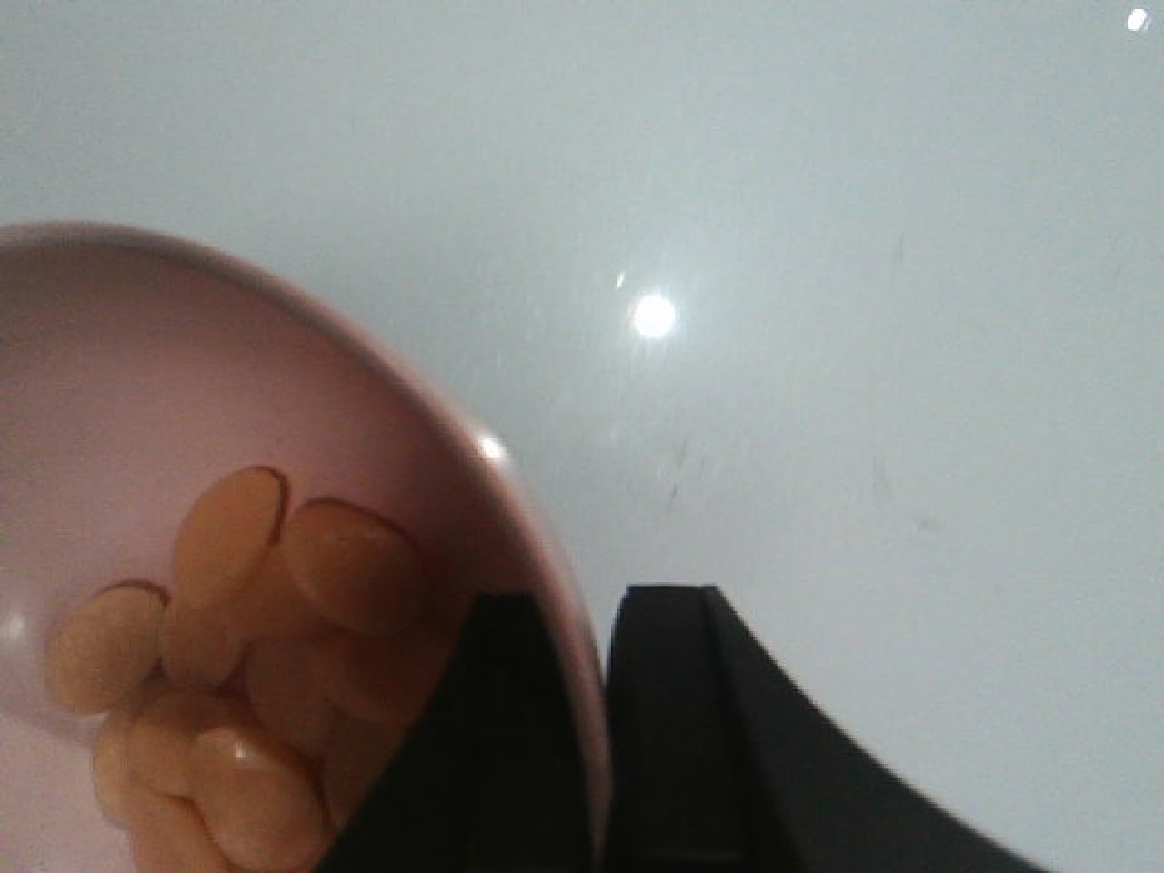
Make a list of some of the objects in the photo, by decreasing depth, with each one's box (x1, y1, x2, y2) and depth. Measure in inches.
orange oval candy: [160, 600, 244, 689]; 6.2 in
orange oval candy: [44, 582, 166, 715]; 6.2 in
orange oval candy: [91, 709, 135, 826]; 6.2 in
orange oval candy: [173, 467, 287, 607]; 6.1 in
orange oval candy: [244, 640, 335, 757]; 6.1 in
orange oval candy: [284, 498, 427, 635]; 5.9 in
orange oval candy: [311, 622, 455, 726]; 5.9 in
orange oval candy: [320, 717, 406, 828]; 5.9 in
orange oval candy: [127, 784, 231, 873]; 5.9 in
orange oval candy: [191, 728, 326, 871]; 5.8 in

